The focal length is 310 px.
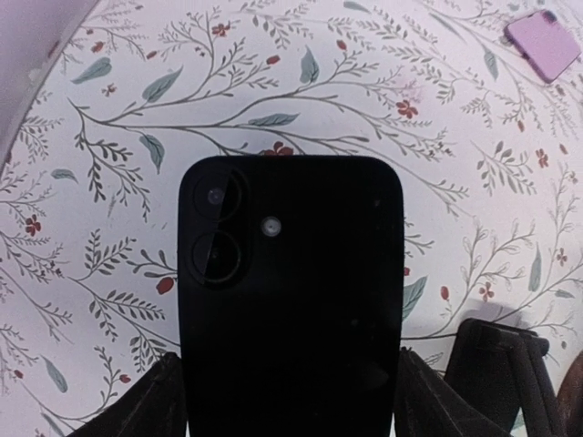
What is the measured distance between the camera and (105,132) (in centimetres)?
16.8

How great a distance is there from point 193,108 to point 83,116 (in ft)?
0.26

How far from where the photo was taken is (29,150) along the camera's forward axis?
0.16m

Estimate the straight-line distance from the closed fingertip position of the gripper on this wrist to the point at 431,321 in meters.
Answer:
0.10

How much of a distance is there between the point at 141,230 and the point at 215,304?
3.59 inches

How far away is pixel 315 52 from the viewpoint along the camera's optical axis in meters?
0.19

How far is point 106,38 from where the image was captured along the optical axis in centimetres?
18.3

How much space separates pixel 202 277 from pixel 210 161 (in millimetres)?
35

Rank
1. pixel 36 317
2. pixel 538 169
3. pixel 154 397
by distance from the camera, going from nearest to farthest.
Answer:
pixel 154 397
pixel 36 317
pixel 538 169

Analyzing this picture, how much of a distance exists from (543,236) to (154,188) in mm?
263

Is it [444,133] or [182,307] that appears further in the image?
[444,133]

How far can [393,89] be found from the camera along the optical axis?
18.7cm

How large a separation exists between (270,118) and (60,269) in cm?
15.5

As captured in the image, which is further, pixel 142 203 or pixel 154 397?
pixel 142 203

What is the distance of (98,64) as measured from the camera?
0.18m

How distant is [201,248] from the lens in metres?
0.09

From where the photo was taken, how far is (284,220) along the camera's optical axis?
9.1 cm

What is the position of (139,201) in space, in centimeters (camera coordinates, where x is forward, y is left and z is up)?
(16.1, 8.3, 0.7)

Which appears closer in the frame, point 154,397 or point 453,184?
point 154,397

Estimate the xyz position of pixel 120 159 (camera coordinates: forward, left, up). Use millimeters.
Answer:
(165, 100, 32)

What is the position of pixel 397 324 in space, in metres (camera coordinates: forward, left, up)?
(0.089, -0.034, -0.035)

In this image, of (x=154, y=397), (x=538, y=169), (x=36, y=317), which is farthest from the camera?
(x=538, y=169)

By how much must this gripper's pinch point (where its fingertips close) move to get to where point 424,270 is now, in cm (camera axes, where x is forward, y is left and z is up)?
(7.0, -7.7, 1.9)

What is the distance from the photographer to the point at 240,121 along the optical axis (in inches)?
6.86

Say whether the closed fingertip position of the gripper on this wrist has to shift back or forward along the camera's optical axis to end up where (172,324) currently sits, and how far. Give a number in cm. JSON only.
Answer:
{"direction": "forward", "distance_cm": 5.5}

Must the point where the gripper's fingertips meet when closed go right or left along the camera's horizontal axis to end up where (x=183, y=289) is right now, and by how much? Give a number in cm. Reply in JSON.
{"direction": "left", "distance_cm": 3.3}

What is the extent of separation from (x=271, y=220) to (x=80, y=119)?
0.548ft
